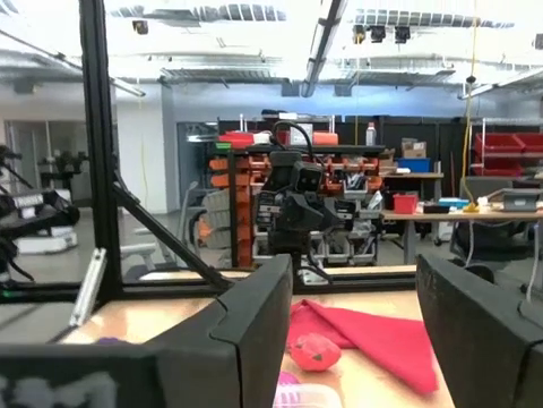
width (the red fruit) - 49 millimeters
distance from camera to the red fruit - 472 millimeters
